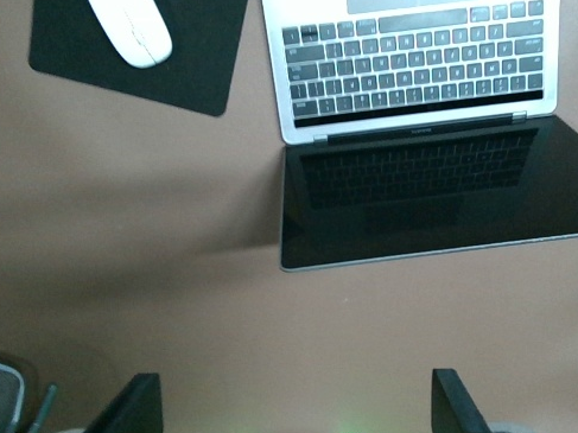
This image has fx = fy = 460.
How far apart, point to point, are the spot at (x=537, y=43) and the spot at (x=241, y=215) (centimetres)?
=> 37.2
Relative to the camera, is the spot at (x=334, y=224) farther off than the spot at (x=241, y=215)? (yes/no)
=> No
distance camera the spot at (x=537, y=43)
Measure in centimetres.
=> 45.9
